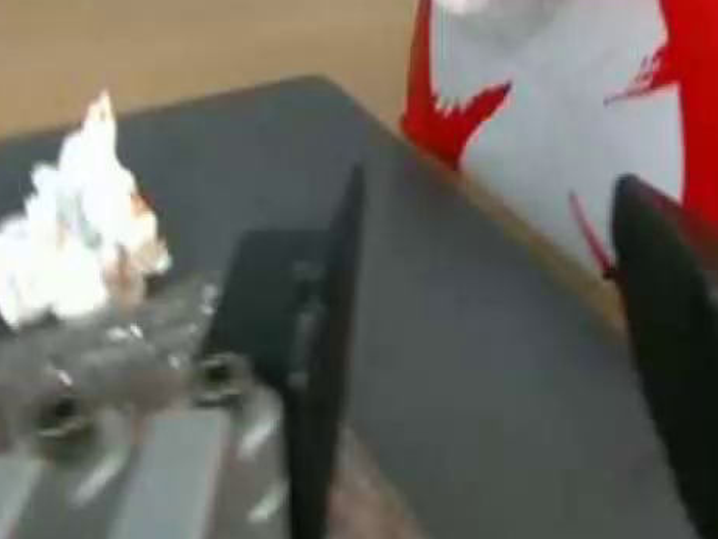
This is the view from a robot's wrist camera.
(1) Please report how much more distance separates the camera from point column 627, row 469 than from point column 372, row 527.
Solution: Around 6.7 centimetres
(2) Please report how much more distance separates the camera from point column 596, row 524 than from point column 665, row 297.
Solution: Around 15.9 centimetres
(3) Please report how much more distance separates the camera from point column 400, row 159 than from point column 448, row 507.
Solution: Around 18.5 centimetres
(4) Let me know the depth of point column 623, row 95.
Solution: Around 29.1 centimetres
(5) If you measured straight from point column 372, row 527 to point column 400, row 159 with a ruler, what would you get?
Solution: Around 25.6 centimetres
